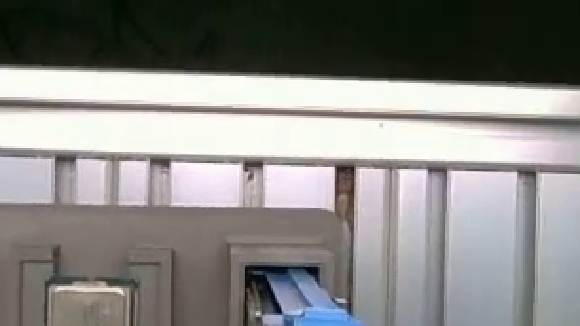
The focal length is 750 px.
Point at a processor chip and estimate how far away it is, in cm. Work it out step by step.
Position in the image: (91, 311)
Edge pixels: (46, 325), (133, 325)
Apparent size = 133 - 46 = 87 px
Physical size ~ 3.4 cm
Depth = focal length * physical size / apparent size = 750 * 3.4 / 87 = 29.3 cm
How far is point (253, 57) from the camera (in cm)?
114.4
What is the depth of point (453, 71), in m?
1.159
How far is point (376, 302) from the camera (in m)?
0.322
